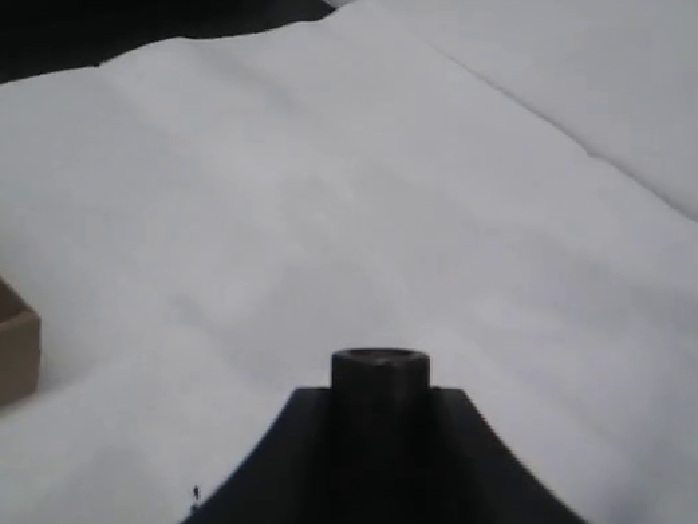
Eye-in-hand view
- At what distance from the camera does the black sleeve @ (381, 461) appear?
- 10.7 cm from the camera.
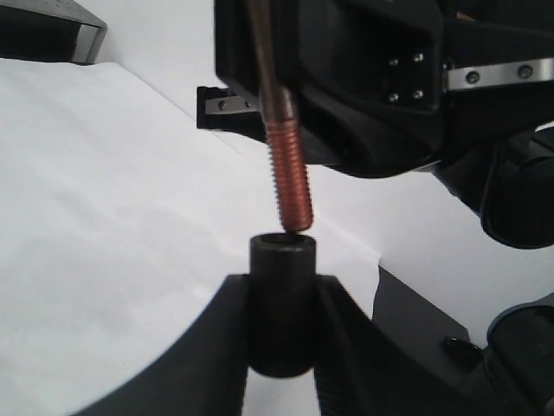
- At what distance from the camera does the spot at (16, 150) appear?
- 42.5 cm from the camera.
